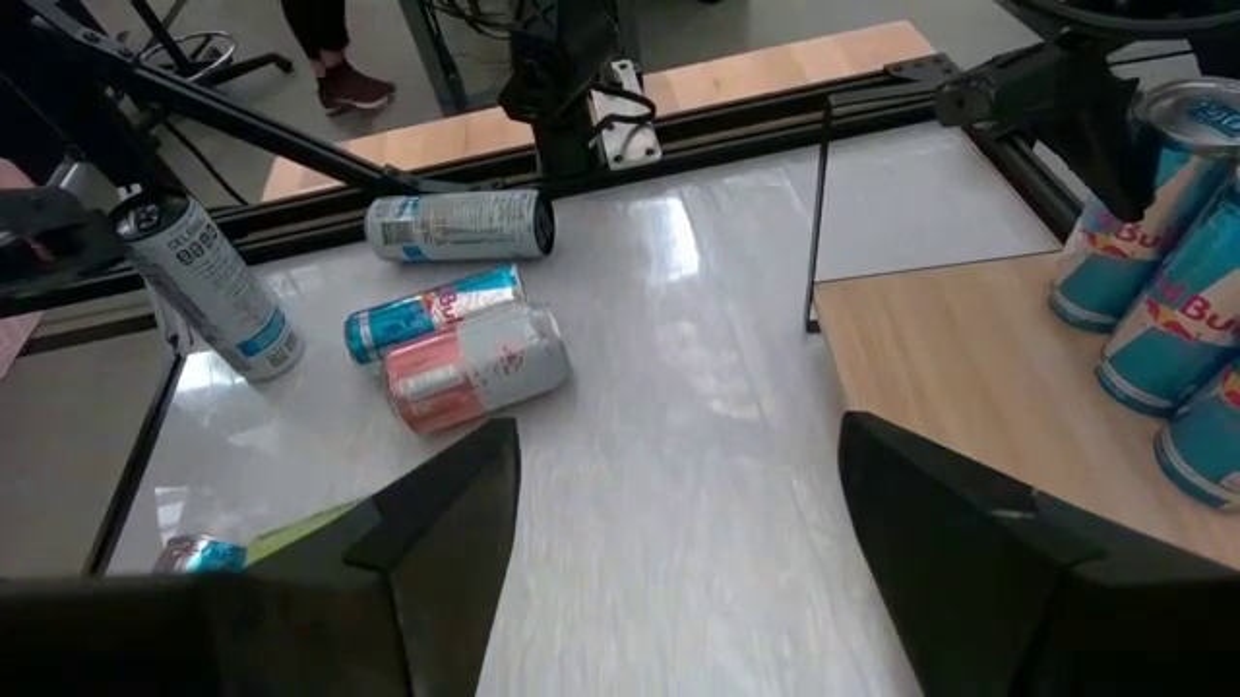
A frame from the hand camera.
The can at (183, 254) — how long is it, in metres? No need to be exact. 0.16
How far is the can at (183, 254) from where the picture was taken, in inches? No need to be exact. 16
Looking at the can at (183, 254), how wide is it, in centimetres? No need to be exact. 5
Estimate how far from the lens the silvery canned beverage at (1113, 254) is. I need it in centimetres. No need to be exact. 33
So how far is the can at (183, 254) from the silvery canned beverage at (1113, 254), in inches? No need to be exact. 22
